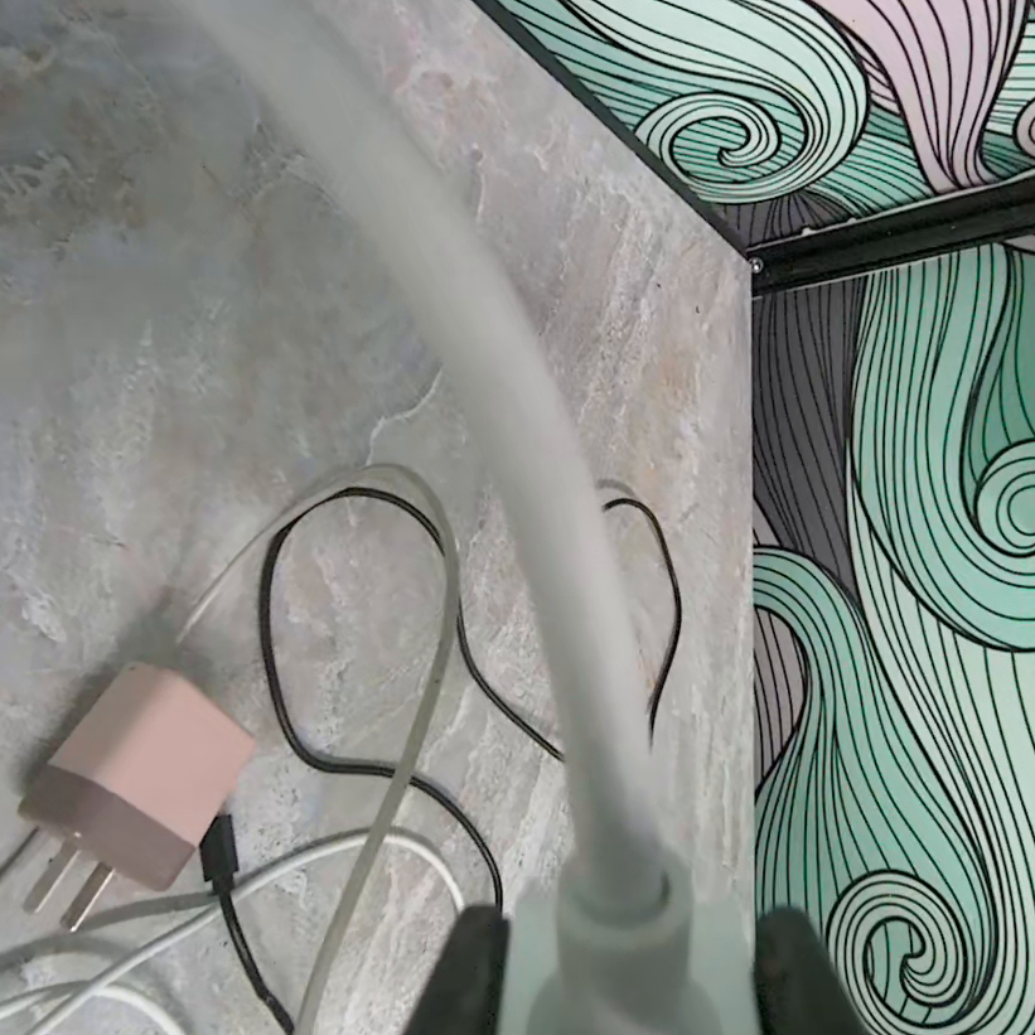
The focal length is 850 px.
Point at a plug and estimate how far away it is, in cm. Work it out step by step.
Pixel: (127, 791)
Edge pixels: (56, 753), (188, 860)
Span in pixels = sqrt((188 - 56)^2 + (860 - 753)^2) = 170 px
Real span: about 4.5 cm
Depth = focal length * real span / span in pixels = 850 * 4.5 / 170 = 22.5 cm
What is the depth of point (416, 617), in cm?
35.3
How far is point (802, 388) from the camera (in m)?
0.713
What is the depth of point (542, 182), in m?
0.456
